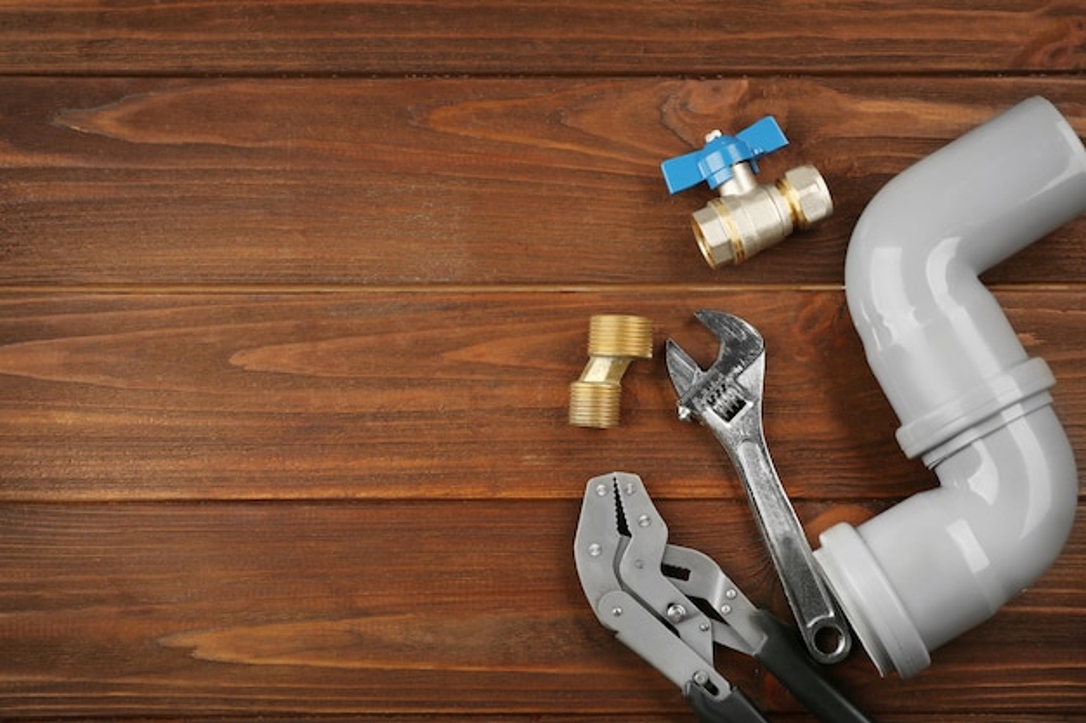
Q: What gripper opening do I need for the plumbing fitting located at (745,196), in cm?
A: About 6.2 cm
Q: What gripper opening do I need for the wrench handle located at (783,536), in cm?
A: About 1.7 cm
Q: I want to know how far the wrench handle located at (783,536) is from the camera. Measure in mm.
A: About 762 mm
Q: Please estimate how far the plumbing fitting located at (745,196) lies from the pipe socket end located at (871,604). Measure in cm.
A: About 17.4 cm
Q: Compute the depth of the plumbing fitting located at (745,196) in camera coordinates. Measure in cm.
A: About 76.8 cm
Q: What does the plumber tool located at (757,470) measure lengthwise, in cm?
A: About 15.4 cm
